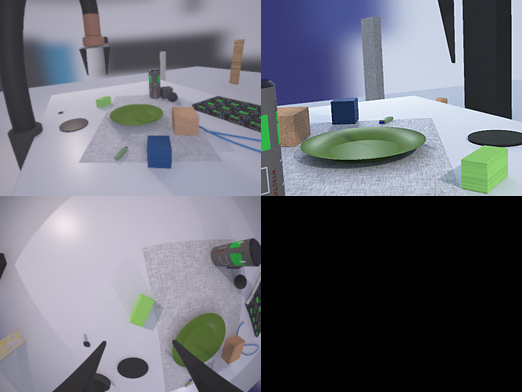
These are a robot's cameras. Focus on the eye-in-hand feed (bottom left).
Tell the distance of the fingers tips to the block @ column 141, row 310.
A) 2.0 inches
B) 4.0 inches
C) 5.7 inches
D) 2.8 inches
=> B)
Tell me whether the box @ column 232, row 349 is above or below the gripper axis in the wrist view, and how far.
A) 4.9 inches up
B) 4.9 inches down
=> B)
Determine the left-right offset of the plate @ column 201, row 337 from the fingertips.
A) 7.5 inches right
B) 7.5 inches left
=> A)
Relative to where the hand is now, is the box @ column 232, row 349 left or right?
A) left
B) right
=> B)
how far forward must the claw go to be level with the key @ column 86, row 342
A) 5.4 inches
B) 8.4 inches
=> A)
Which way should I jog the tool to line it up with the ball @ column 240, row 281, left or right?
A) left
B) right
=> B)
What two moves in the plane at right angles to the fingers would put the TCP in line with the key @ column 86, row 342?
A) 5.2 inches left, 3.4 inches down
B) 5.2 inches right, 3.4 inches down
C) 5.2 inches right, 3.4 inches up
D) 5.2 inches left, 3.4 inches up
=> A)
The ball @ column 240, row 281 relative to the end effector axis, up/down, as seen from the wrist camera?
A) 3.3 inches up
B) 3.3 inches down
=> A)
